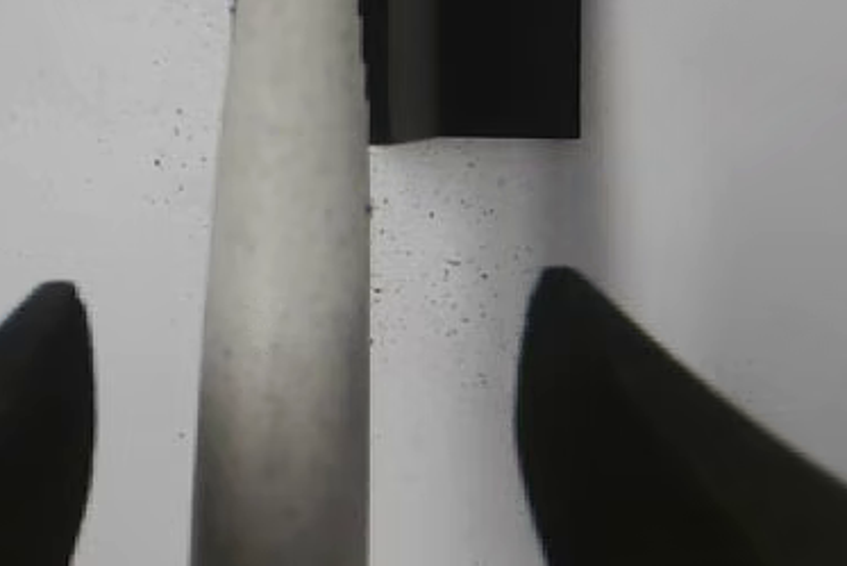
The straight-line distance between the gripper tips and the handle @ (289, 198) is 0.02 meters.
